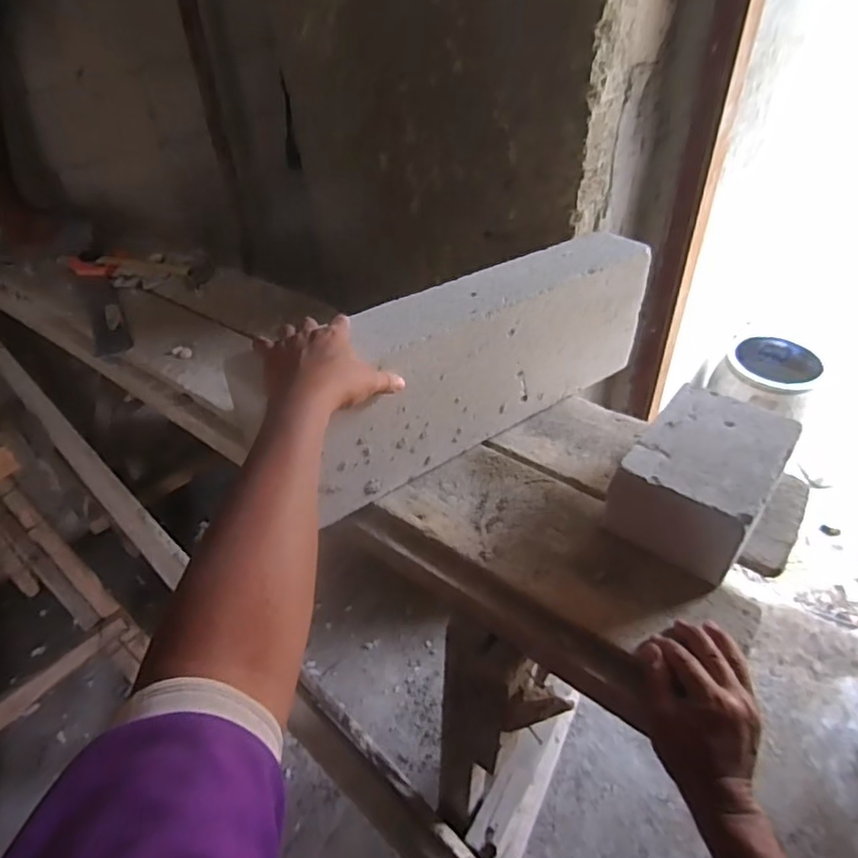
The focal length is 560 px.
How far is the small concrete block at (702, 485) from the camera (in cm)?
63.8
